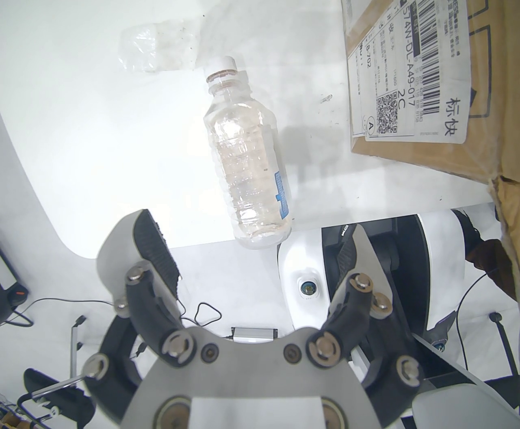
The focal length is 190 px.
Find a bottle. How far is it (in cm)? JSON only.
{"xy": [242, 133], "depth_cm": 17.0}
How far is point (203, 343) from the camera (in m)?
0.060
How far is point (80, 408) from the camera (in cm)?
93.5
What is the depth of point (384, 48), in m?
0.121
